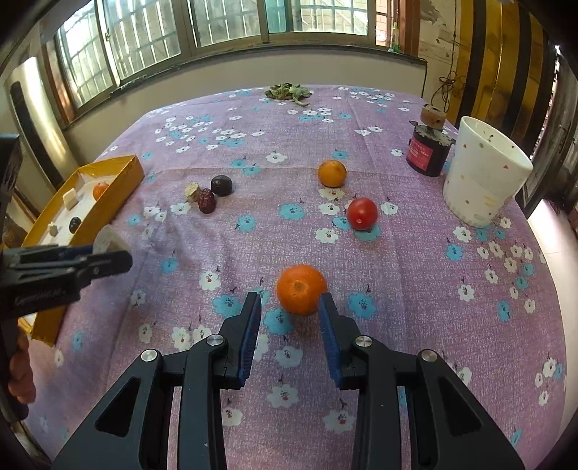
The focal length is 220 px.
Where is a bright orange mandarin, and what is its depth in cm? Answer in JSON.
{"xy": [302, 289], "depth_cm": 14.1}
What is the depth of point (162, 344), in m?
0.15
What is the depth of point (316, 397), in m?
0.12
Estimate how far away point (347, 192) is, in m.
0.23
